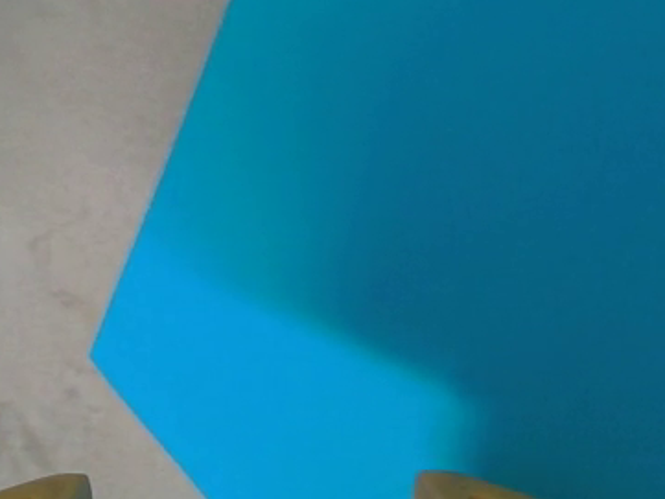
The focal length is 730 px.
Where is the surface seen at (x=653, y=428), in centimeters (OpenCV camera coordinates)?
(3.7, 2.1, 8.8)

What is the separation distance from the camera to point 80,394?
0.535 ft

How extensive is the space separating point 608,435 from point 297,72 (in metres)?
0.062

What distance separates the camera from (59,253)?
6.14 inches

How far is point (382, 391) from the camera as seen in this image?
0.107 meters

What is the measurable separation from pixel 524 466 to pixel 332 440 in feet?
0.098

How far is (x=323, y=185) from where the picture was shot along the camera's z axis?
0.105 metres

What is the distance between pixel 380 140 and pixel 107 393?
93mm

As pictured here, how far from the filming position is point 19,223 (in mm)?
162

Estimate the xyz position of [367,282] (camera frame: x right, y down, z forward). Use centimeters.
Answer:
(0.5, 0.5, 10.4)

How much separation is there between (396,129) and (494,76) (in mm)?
14

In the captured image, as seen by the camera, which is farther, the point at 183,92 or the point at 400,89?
the point at 183,92

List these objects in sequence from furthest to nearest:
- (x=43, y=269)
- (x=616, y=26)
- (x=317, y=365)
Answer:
1. (x=43, y=269)
2. (x=317, y=365)
3. (x=616, y=26)

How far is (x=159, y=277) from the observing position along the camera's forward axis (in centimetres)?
12.8

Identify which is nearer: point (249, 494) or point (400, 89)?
point (400, 89)

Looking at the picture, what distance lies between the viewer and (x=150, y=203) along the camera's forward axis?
0.412 ft

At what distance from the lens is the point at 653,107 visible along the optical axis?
82 mm

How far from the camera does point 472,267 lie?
9.6 cm

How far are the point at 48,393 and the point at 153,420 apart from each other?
49mm

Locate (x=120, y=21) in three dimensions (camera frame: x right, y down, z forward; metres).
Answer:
(-0.039, -0.042, 0.130)

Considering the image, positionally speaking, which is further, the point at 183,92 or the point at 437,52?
the point at 183,92

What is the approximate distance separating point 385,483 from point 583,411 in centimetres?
3.2

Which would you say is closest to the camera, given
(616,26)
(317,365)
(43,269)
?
(616,26)
